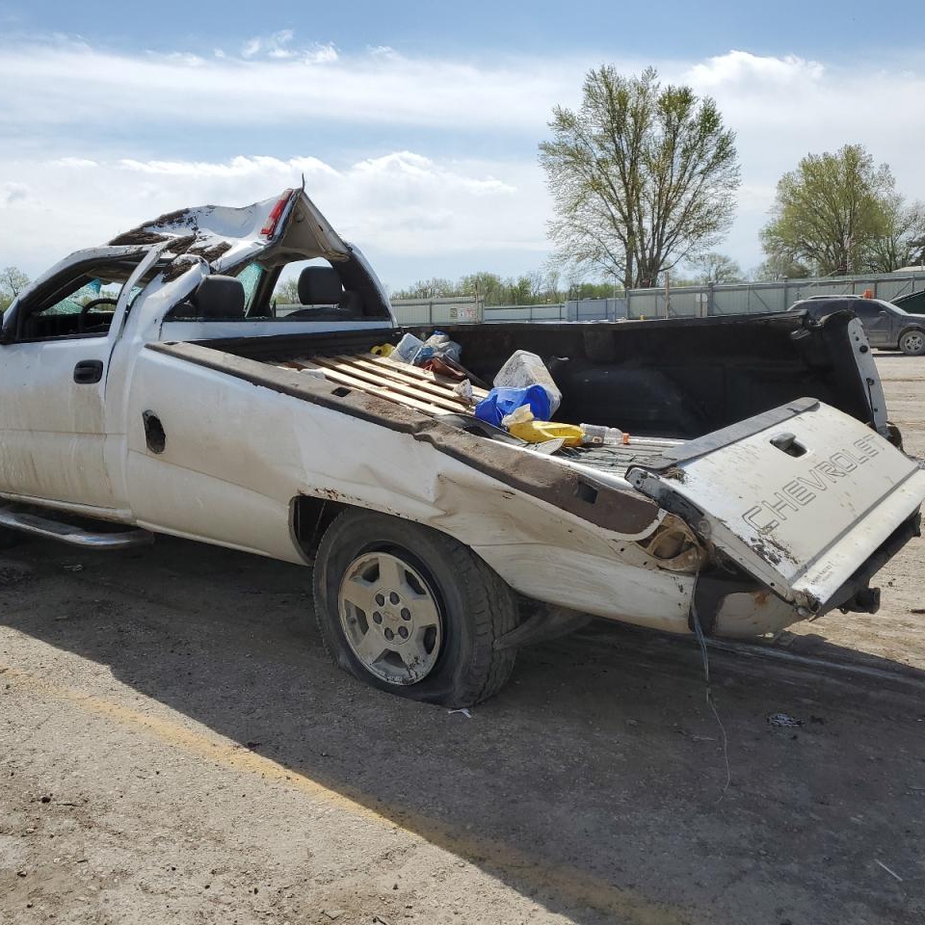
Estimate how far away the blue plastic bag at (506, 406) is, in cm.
406.2
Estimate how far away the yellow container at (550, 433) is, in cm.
390.2
